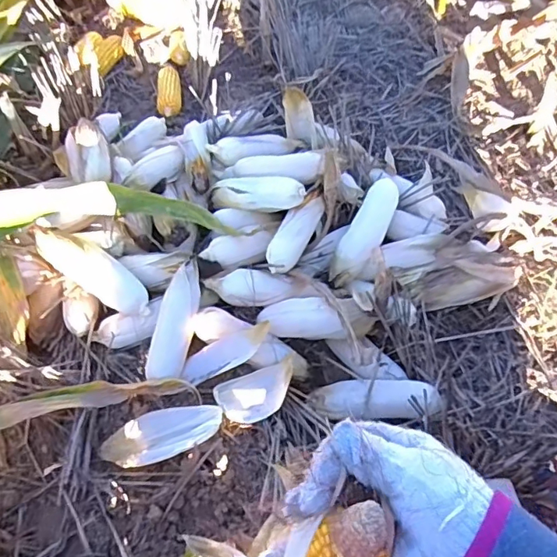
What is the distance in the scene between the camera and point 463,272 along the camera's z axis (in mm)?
888

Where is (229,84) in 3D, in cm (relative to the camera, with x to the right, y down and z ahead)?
(-12.1, -48.1, 127.6)

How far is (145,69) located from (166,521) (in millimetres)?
1066

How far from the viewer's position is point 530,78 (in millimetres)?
1238

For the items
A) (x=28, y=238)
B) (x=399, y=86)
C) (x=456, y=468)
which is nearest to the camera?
(x=456, y=468)

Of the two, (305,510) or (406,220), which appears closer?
(305,510)

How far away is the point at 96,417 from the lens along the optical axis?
81.7 cm

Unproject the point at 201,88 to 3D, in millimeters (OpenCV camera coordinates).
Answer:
(-186, -459, 1243)

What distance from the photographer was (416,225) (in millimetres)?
979

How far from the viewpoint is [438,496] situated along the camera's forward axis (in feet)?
0.960

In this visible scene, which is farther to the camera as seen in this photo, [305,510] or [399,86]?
[399,86]

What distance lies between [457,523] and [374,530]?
0.151 feet

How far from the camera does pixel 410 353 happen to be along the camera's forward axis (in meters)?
0.839

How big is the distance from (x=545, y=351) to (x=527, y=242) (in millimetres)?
225

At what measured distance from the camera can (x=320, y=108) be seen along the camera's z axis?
1197 millimetres

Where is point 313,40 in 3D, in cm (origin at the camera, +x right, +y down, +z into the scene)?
(8.6, -57.5, 124.1)

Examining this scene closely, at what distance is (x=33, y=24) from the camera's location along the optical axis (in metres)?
1.233

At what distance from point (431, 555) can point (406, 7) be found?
1475 mm

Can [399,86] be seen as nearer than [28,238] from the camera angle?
No

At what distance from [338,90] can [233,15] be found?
509mm

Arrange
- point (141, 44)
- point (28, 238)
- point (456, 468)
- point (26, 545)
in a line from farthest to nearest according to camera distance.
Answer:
point (141, 44) → point (28, 238) → point (26, 545) → point (456, 468)

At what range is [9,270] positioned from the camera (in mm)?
868

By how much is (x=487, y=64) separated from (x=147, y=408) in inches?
46.34
